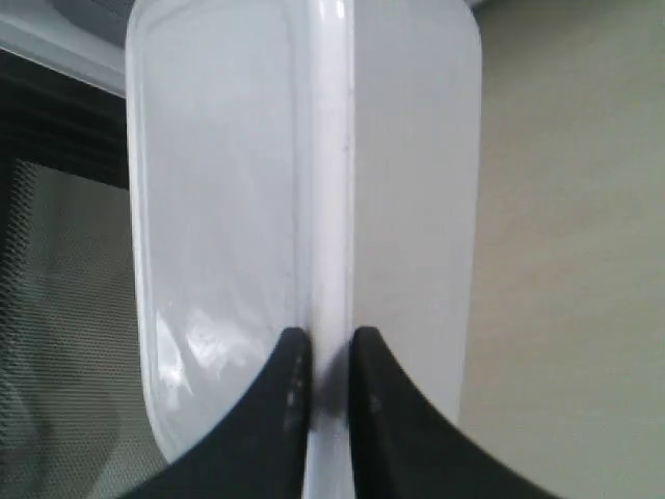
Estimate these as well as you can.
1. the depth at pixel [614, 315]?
242 mm.
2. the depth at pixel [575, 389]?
249 mm.
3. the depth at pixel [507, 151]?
301 mm.
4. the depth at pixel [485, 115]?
318 mm.
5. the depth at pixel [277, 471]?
65 mm.
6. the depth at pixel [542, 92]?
291 mm.
